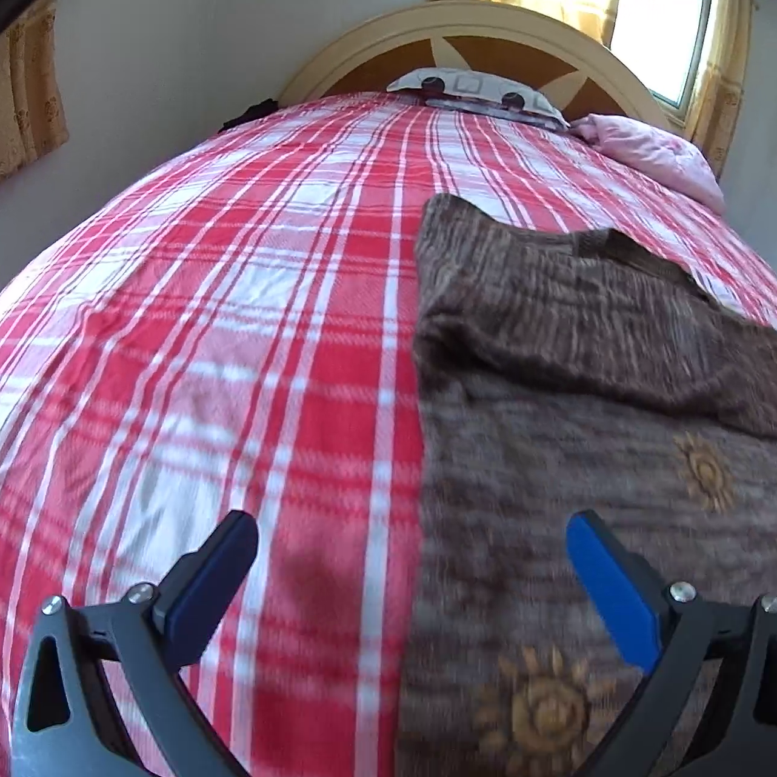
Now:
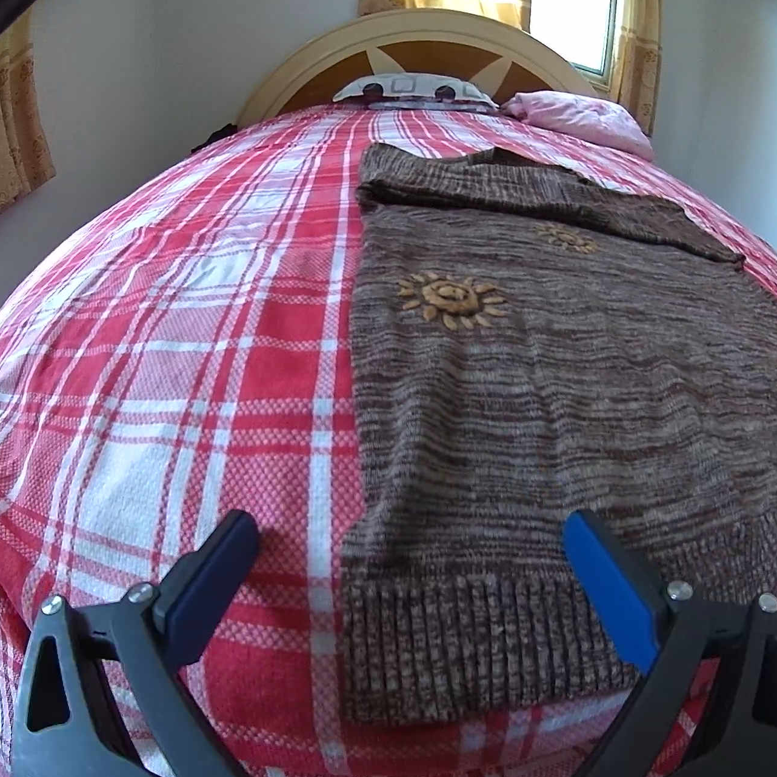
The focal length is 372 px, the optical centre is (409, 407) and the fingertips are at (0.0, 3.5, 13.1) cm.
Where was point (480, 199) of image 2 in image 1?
[613, 380]
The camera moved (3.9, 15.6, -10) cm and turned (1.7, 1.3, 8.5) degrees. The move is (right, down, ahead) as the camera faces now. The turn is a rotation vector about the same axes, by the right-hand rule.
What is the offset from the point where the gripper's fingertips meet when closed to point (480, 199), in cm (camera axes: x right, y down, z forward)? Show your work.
Same point in image 1: (613, 380)
Lens distortion: too large to triangulate
Estimated depth ≈ 27.7 cm
Right of the camera ≈ 6.1 cm
Down from the camera ≈ -17.7 cm
From the fingertips = (right, down, depth) − fingertips = (6.1, -17.7, 27.7) − (0.0, 3.5, 13.1) = (6.1, -21.2, 14.6) cm
If I closed now, would that point be between the fingertips? no
